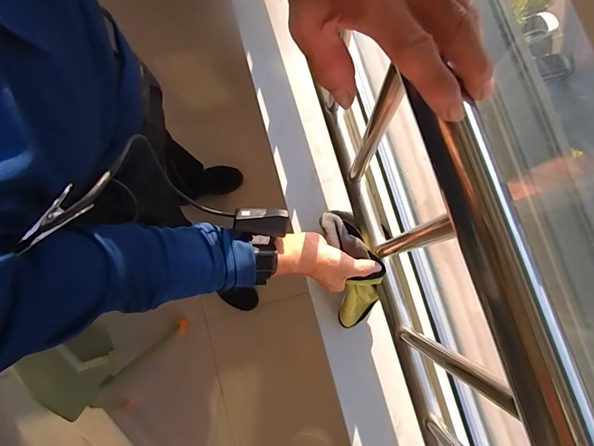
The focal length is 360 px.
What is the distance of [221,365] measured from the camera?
1386mm

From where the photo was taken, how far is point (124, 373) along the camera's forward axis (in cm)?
121.7

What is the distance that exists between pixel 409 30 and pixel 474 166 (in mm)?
90

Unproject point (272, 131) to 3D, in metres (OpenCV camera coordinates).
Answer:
(-0.048, -0.178, 0.708)

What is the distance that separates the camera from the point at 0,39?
19.7 centimetres

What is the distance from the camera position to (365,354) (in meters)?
0.633

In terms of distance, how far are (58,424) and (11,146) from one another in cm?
157.0

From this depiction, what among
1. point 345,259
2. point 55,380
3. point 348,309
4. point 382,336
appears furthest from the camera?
point 55,380

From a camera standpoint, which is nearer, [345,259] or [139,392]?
[345,259]

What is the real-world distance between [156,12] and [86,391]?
186.5 cm

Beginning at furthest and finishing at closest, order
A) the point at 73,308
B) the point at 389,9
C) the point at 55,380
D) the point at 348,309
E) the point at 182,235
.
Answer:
the point at 55,380 → the point at 348,309 → the point at 182,235 → the point at 73,308 → the point at 389,9

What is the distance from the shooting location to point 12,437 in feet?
4.381

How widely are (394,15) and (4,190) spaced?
234 mm

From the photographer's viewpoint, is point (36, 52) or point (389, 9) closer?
point (389, 9)

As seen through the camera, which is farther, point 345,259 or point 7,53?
point 345,259

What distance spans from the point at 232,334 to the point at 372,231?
1.000m

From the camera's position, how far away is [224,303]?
1.447 m

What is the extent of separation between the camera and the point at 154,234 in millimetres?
429

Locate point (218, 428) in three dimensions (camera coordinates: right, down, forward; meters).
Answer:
(-0.289, 0.754, 1.330)

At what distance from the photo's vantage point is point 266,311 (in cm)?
145.8

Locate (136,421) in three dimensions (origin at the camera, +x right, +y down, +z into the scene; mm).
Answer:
(-593, 733, 1341)

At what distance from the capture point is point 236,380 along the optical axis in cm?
137.7

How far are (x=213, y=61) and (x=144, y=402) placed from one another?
175.8 cm
